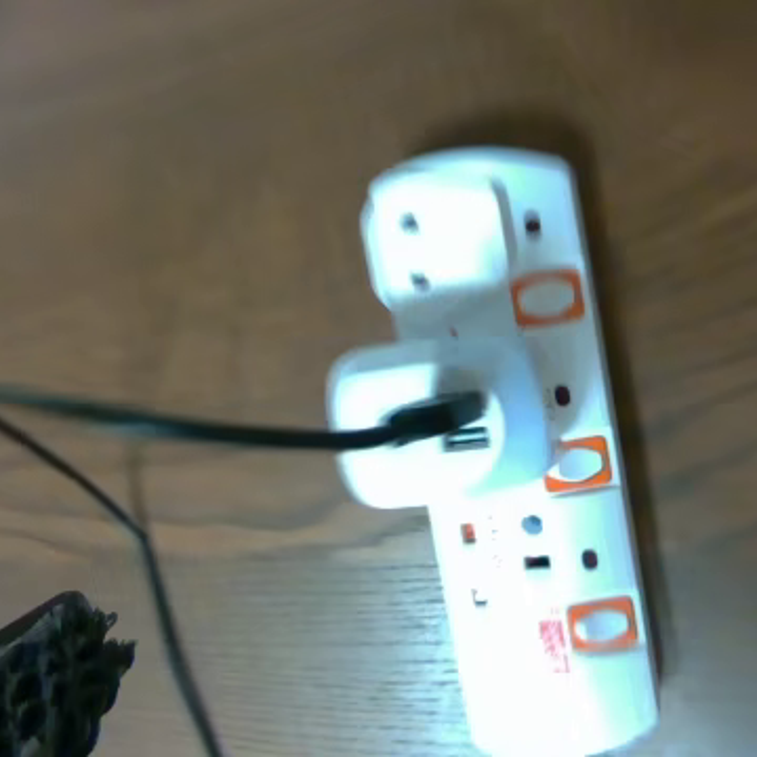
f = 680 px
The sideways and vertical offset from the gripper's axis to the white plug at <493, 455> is 21 mm right and 31 mm down.
